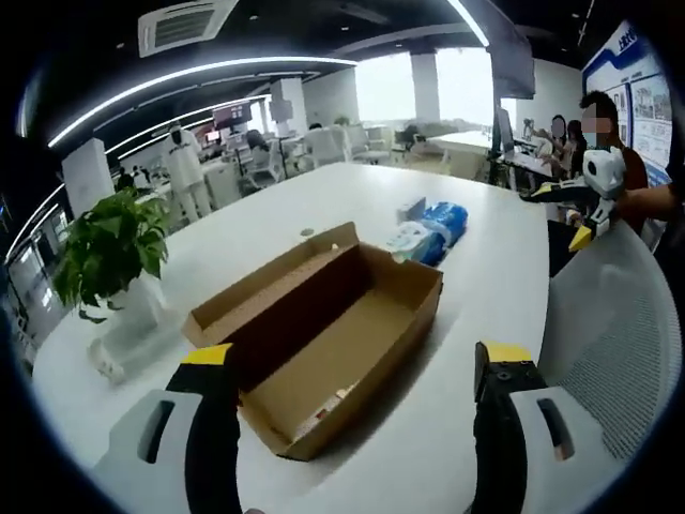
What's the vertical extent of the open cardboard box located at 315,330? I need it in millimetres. 91 millimetres
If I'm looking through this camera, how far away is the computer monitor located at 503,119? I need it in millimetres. 828 millimetres
